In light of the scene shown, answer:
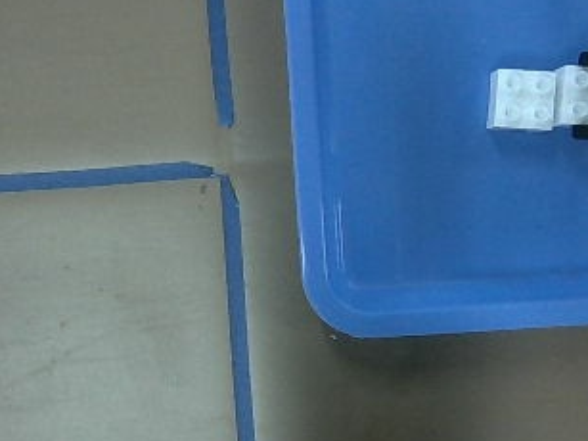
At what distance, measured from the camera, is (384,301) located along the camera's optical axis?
497 mm

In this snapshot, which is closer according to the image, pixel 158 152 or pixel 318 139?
pixel 318 139

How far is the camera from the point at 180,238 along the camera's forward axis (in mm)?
511

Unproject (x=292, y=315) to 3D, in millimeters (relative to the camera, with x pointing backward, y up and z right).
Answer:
(-513, -55, -1)

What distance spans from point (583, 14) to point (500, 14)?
4.7 cm

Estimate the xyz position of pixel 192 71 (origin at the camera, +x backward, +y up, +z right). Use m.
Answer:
(-0.507, 0.085, -0.058)

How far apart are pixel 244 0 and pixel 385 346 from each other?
0.703 feet

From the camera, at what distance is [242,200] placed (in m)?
0.51

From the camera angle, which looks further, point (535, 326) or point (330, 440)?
point (330, 440)

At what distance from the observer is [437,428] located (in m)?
0.52

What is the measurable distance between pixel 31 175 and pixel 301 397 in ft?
0.66

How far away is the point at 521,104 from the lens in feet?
1.60

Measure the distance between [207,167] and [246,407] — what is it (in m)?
0.14

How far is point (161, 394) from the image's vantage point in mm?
515

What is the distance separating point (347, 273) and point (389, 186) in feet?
0.18

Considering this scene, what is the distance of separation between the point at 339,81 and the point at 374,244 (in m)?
0.10

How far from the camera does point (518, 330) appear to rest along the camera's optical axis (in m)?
0.51

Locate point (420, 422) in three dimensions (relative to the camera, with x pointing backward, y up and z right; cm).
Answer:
(-51.6, -11.8, 7.3)

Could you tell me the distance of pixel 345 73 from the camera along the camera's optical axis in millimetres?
505

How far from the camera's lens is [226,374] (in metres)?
0.51

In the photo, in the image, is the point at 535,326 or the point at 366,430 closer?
the point at 535,326
